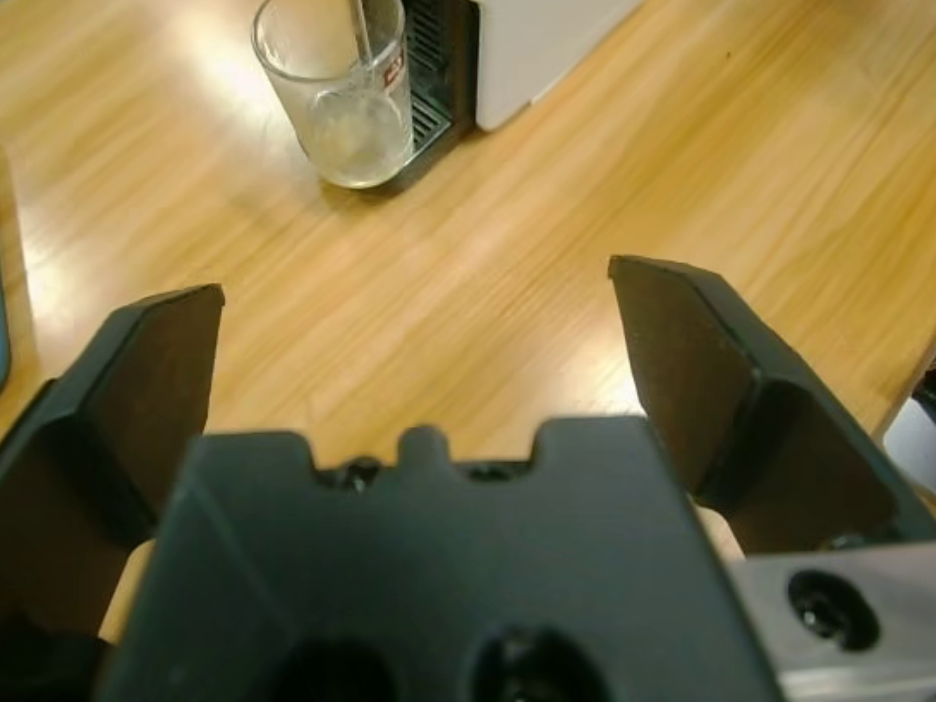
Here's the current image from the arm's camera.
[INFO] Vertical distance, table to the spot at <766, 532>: 19.1 cm
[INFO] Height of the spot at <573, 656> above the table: 23.1 cm
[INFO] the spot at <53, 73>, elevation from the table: 0.0 cm
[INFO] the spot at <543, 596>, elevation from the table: 22.9 cm
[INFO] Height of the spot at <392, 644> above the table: 23.1 cm
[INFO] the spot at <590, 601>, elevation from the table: 22.9 cm
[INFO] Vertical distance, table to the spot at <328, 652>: 23.1 cm
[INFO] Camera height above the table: 27.8 cm
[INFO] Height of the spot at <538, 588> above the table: 22.9 cm
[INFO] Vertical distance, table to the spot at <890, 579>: 22.3 cm
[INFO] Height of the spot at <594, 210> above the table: 0.0 cm
